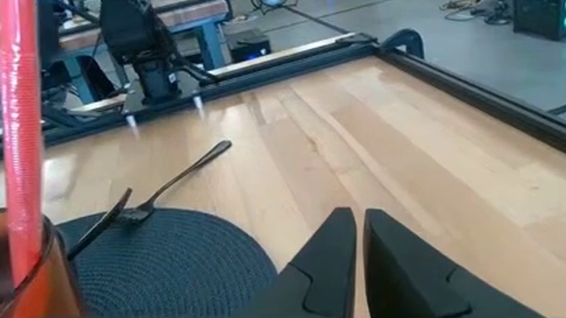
Q1. how far apart the red straw seen at (15, 96) and the fork seen at (164, 187)
A1. 39.2 cm.

Q2. how far apart the surface at (12, 86) and the surface at (373, 157)
A2. 38.4 cm.

Q3. how far apart the surface at (307, 176) and the surface at (188, 251)
A3. 14.5 cm.

